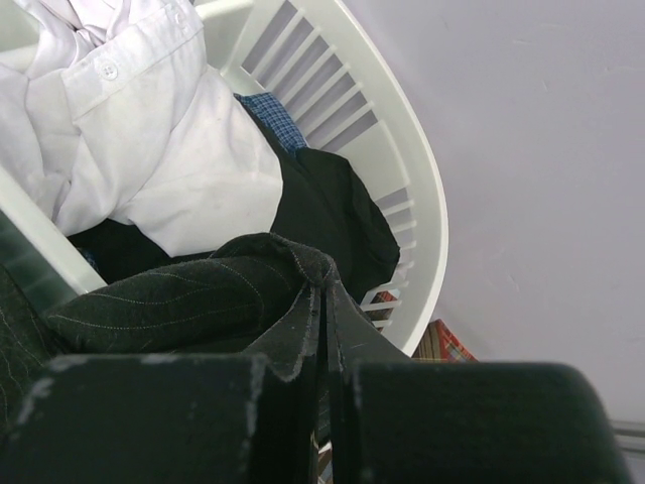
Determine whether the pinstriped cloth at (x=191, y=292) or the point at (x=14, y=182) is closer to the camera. The nearer to the camera, of the pinstriped cloth at (x=191, y=292) and the point at (x=14, y=182), is the pinstriped cloth at (x=191, y=292).
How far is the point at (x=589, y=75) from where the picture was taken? From where the picture was taken, the point at (x=589, y=75) is about 304 mm away.
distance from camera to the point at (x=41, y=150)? From the lens, the point at (x=41, y=150) is about 257 mm away.
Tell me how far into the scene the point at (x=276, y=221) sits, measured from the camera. The point at (x=276, y=221) is at a depth of 346 mm.
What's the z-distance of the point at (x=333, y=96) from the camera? The distance from the camera to the point at (x=333, y=96) is 422 mm.
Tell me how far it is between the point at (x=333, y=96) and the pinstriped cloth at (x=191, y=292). The straight-line distance between the point at (x=333, y=96) and the pinstriped cloth at (x=191, y=292) is 327 mm.
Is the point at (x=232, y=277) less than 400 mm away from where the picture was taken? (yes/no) yes
